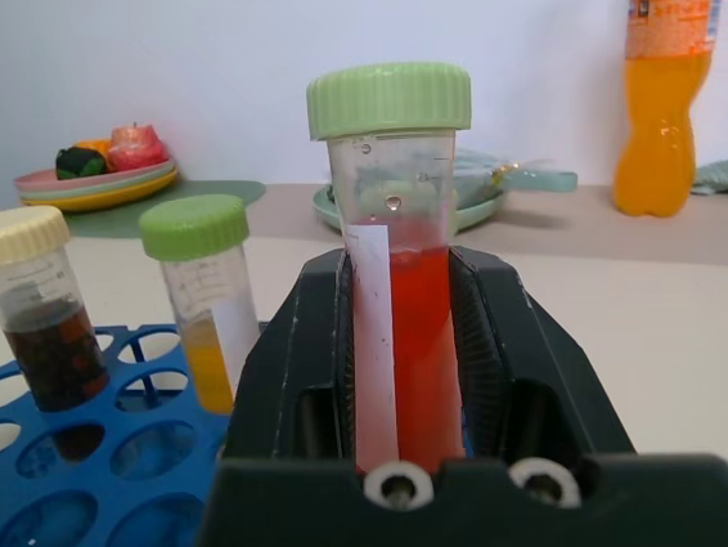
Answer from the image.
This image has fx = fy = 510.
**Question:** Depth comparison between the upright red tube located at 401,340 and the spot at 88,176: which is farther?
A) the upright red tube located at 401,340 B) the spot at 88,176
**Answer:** B)

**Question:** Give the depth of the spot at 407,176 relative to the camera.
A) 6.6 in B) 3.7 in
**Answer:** B)

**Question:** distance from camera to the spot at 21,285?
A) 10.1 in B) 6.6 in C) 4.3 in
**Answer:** B)

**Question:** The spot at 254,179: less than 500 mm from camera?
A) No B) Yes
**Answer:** A)

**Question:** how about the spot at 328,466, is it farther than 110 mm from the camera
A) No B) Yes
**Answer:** A)

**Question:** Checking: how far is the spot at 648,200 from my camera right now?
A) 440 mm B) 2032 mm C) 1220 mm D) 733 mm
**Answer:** A)

